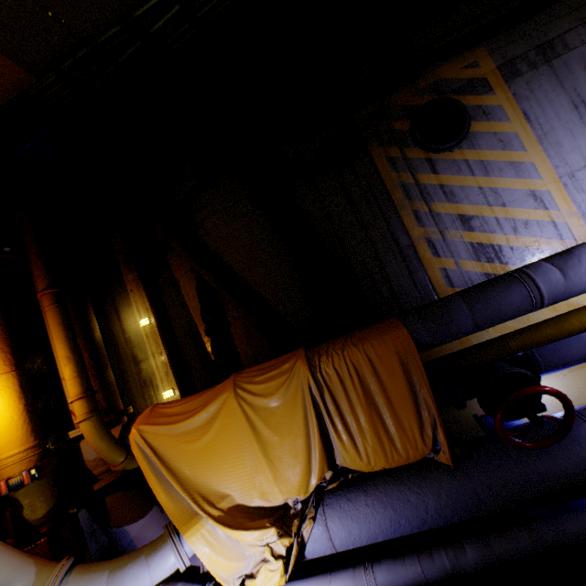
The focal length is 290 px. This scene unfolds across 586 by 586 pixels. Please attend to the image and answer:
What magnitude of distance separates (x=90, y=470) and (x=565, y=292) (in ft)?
20.3

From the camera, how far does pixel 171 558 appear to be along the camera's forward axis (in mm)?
3043

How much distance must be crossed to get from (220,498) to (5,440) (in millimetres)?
2572

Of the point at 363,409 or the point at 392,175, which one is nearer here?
the point at 363,409

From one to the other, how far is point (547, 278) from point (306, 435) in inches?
121

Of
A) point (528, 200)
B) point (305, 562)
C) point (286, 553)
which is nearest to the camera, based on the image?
point (286, 553)

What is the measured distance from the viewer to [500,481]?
297 centimetres

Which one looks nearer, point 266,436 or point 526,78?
point 266,436

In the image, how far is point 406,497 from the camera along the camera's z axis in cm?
319

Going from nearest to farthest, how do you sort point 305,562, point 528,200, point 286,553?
point 286,553 < point 305,562 < point 528,200

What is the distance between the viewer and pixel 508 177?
421 cm

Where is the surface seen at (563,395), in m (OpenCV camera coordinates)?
(2.55, 0.96, 2.76)

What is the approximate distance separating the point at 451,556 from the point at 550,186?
4.68m

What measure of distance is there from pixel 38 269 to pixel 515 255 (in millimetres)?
6660

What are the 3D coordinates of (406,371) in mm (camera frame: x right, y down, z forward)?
(1264, 868, 3250)

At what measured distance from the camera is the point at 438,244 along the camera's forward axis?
438 centimetres

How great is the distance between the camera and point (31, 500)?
132 inches

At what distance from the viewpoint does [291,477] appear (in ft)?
11.1

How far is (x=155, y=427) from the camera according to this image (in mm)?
3705

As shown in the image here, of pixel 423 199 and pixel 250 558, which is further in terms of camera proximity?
pixel 423 199

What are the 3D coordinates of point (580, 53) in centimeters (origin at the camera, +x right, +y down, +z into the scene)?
(402, -334, 409)

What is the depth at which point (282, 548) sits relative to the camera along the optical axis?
3.15 meters

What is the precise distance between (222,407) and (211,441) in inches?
16.5
